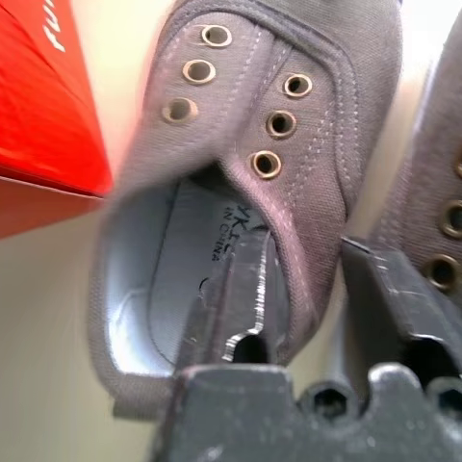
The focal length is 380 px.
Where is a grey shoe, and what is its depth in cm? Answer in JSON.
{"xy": [268, 93], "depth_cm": 10.7}
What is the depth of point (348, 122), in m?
0.110
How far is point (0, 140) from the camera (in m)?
0.089
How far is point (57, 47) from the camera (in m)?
0.136
